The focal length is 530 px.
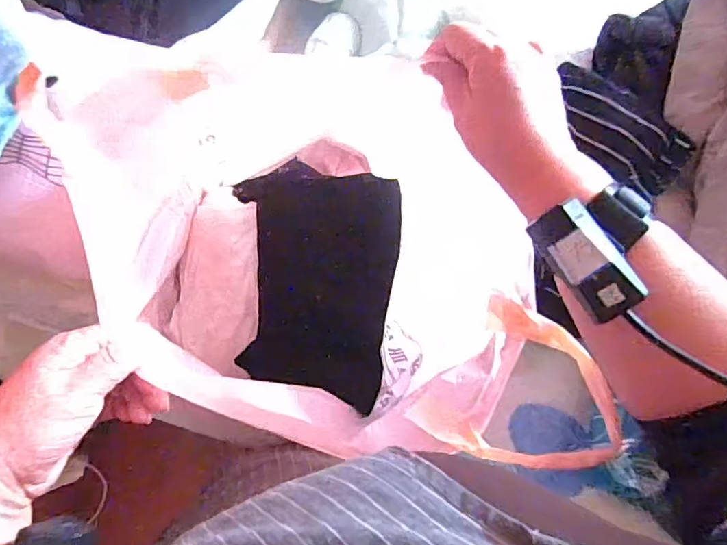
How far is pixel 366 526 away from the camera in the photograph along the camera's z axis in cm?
21.2

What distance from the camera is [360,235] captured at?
0.616 meters

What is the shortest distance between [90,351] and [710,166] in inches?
28.80

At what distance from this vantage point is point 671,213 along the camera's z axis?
683mm

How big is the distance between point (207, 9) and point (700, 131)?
0.640 metres

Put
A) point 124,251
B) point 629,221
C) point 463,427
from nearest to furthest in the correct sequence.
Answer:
point 629,221
point 124,251
point 463,427

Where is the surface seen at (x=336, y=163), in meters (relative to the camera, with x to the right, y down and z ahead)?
(-0.040, -0.155, 0.752)

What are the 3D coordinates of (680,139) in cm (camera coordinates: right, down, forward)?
(41.0, -17.3, 69.0)

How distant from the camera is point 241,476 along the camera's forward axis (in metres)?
0.422

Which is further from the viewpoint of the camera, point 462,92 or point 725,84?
point 725,84

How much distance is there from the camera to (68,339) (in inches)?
12.21

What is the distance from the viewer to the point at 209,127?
0.677m

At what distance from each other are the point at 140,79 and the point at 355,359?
369mm

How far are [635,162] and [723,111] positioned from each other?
130mm

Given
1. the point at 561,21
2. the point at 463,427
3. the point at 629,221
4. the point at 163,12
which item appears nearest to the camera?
the point at 629,221

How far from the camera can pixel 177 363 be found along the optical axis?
0.359 m

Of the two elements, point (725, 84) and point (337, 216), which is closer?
point (337, 216)

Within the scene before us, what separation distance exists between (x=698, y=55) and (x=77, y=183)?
77.3cm

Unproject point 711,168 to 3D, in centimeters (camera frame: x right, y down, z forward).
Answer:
(44.3, -13.3, 68.1)

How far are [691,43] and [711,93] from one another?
7.8 centimetres

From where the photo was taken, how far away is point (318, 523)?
218 millimetres

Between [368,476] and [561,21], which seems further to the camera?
[561,21]

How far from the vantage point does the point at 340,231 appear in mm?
622
